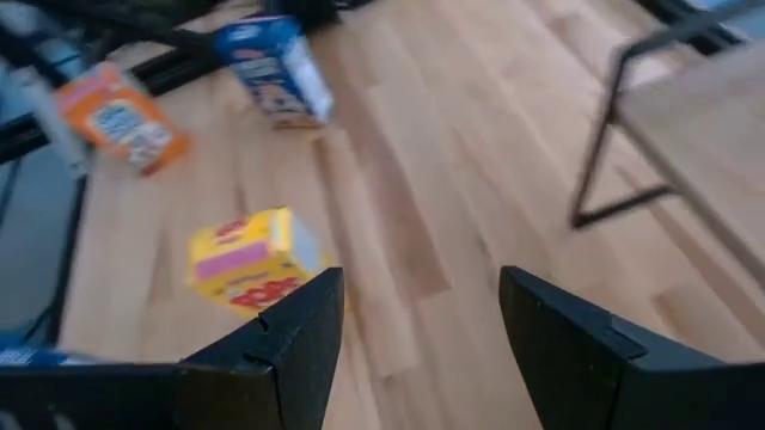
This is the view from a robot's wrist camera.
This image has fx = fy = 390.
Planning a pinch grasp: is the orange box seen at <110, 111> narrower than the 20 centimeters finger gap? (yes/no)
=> yes
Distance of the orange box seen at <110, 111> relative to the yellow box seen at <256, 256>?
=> ~329 millimeters
